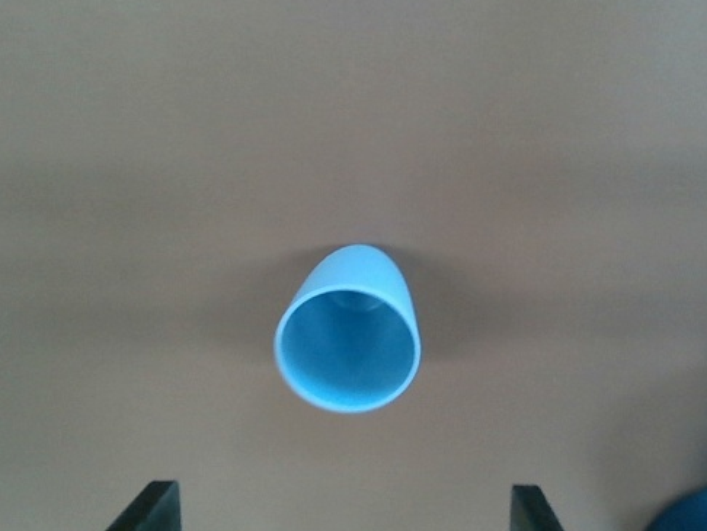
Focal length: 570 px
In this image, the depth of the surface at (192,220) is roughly 392 mm.
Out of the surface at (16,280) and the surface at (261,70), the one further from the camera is the surface at (16,280).
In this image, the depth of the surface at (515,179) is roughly 364 mm.
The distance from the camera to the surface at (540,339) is 404 mm.
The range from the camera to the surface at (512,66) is 341 mm.
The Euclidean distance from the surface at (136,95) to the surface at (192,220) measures 85 mm.
